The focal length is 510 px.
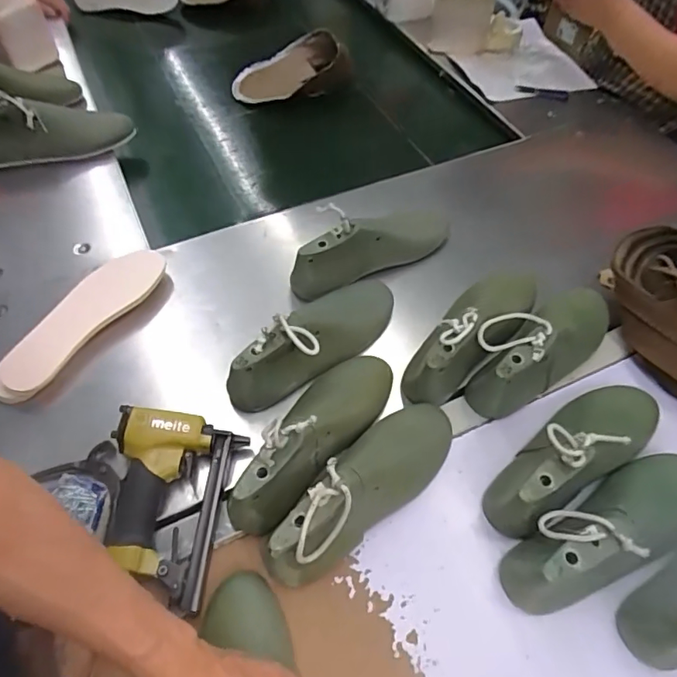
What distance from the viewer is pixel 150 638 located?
0.35m

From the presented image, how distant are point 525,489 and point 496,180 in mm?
675

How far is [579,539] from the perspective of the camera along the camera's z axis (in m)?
0.47

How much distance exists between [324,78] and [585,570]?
90.4 cm

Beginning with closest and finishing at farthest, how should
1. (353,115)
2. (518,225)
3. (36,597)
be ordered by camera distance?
(36,597)
(353,115)
(518,225)

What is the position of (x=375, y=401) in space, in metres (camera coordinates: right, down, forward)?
(0.041, 0.072, 0.580)

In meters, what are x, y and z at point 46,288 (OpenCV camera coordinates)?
(-0.403, -0.069, 0.673)

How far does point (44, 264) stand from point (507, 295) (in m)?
0.63

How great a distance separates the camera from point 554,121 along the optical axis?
1.00 metres

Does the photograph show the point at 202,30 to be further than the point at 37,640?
Yes

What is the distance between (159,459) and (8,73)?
77.4 centimetres

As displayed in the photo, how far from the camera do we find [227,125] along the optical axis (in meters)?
1.03

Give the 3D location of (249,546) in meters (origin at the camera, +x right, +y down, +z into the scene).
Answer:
(-0.093, 0.213, 0.512)

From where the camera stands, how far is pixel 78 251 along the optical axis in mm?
713

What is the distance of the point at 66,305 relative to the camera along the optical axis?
66.2 cm

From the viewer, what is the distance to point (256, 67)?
1.03 m

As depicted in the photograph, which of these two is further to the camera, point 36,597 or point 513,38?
point 513,38

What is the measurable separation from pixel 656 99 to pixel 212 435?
105.2 cm

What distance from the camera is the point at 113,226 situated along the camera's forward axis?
0.88m

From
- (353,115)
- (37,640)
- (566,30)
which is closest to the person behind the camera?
(37,640)

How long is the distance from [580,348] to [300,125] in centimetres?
68.5

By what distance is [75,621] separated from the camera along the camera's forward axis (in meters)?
0.32

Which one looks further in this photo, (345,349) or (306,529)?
(345,349)
